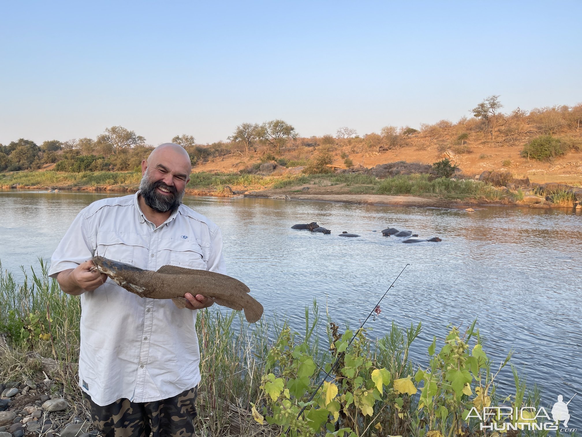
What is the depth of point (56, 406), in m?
3.072
